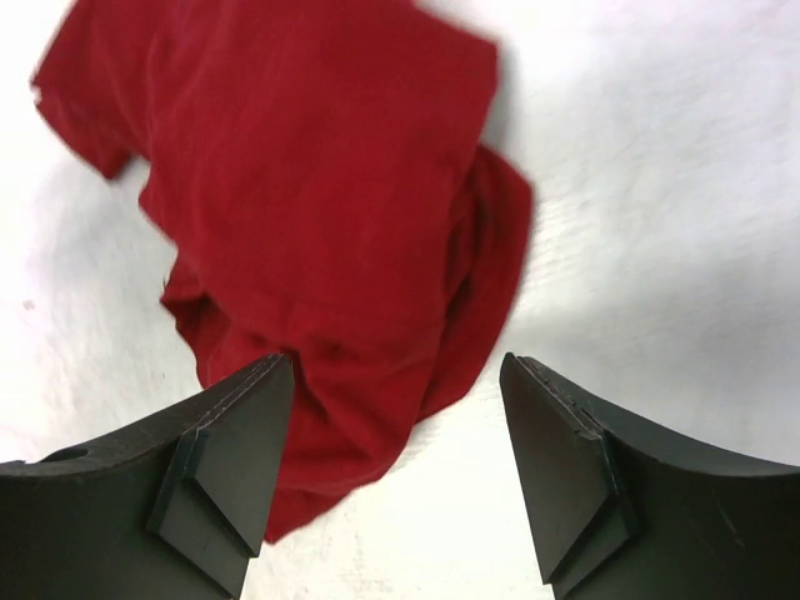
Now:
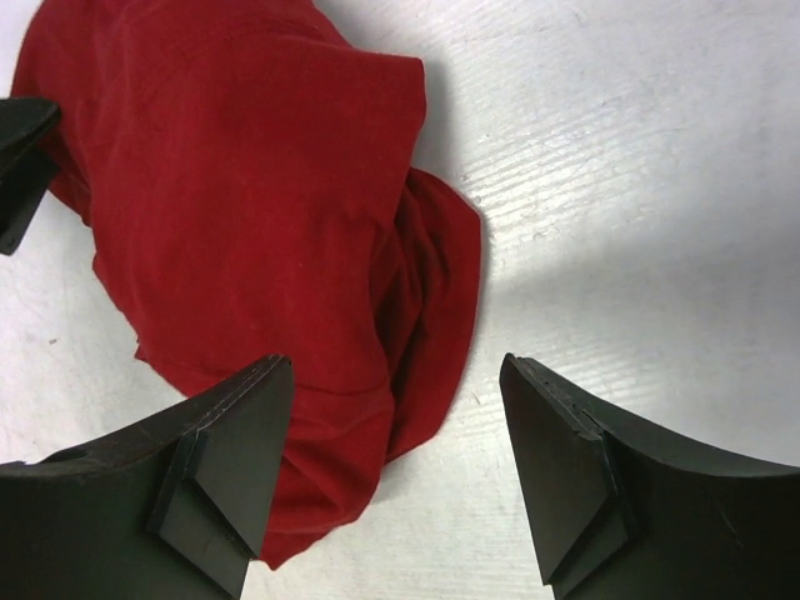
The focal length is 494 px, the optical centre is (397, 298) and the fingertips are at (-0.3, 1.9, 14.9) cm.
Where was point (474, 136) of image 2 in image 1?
[533, 116]
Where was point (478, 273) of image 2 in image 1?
[524, 239]
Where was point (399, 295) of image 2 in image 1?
[457, 246]
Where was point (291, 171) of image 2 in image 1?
[390, 107]
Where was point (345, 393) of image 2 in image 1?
[408, 323]
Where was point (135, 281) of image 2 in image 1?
[199, 207]
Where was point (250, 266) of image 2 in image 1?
[333, 193]
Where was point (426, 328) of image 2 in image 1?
[473, 285]
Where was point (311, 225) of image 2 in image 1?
[402, 157]
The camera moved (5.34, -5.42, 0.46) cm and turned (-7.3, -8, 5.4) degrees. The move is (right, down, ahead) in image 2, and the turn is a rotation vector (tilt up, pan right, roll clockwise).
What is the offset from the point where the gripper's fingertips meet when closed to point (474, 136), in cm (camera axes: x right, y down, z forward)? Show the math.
Match in image 1: (533, 116)
Lens distortion: small
Corrected for the turn = (533, 116) rotated by (7.3, 8, -5.4) degrees = (598, 12)
Disparity in x = 598 - 474 = 124 px
Pixels from centre = 598 - 397 = 201 px
Depth = (focal length * move right - pixels from centre * move ahead) / disparity = (494 * 5.34 - 201 * 0.46) / 124 = (2637.96 - 92.46) / 124 = 2545.5 / 124 = 20.5 cm
Right of the camera = (x - centre x) * depth / focal length = (474 - 397) * 20.5 / 494 = 3.2 cm
Down from the camera = (y - centre y) * depth / focal length = (136 - 298) * 20.5 / 494 = -6.7 cm
From the fingertips = (right, down, depth) - fingertips = (3.2, -6.7, 20.5) - (-0.3, 1.9, 14.9) = (3.5, -8.6, 5.6) cm
If I closed now, would that point be between the fingertips? no
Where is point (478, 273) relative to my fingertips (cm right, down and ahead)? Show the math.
Match in image 1: (524, 239)
Lens distortion: small
Corrected for the turn = (524, 239) rotated by (7.3, 8, -5.4) degrees = (595, 153)
Disparity in y = 153 - 273 = -120 px
Pixels from centre = 153 - 298 = -145 px
Depth = (focal length * move down - pixels from centre * move ahead) / disparity = (494 * (-5.42) - (-145) * 0.46) / (-120) = (-2677.48 - (-66.7)) / (-120) = -2610.78 / (-120) = 21.8 cm
Right of the camera = (x - centre x) * depth / focal length = (478 - 397) * 21.8 / 494 = 3.6 cm
Down from the camera = (y - centre y) * depth / focal length = (273 - 298) * 21.8 / 494 = -1.1 cm
From the fingertips = (right, down, depth) - fingertips = (3.6, -1.1, 21.8) - (-0.3, 1.9, 14.9) = (3.9, -3.0, 6.9) cm
If I closed now, would that point be between the fingertips? no
